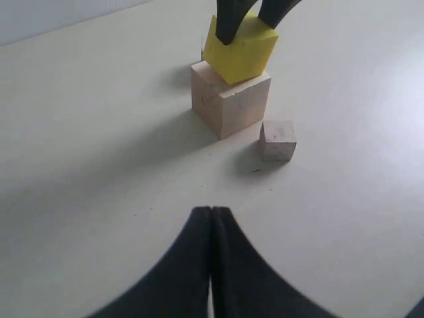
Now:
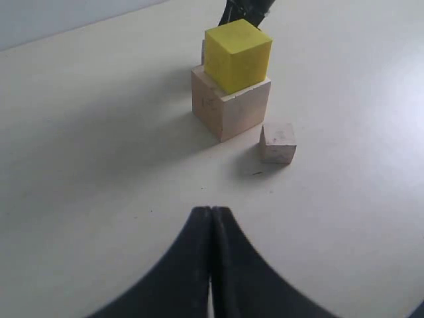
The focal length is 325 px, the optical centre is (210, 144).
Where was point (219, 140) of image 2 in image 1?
[219, 138]
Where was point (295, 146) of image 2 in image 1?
[295, 143]
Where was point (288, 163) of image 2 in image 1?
[288, 161]
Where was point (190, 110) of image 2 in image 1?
[190, 107]
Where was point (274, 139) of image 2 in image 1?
[274, 136]
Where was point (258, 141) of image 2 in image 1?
[257, 138]
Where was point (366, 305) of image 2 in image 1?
[367, 303]
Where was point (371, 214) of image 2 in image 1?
[371, 212]
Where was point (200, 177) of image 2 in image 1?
[199, 175]
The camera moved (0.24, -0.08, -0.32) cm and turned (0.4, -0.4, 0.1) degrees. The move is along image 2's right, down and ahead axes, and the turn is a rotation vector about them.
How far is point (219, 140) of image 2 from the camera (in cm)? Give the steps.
Match in image 1: (219, 138)
Lens distortion: small
With the camera's turn undone = (219, 138) rotated by (-0.4, 0.4, -0.1) degrees = (221, 140)
Parallax in x = 221 - 219 = 2 px, too small to triangulate
Estimated depth ≈ 47.1 cm
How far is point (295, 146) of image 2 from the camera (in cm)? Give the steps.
Match in image 1: (295, 143)
Lens distortion: small
With the camera's turn undone = (295, 143) rotated by (-0.4, 0.4, -0.1) degrees = (297, 145)
Parallax in x = 297 - 295 = 2 px, too small to triangulate
Estimated depth ≈ 42.1 cm
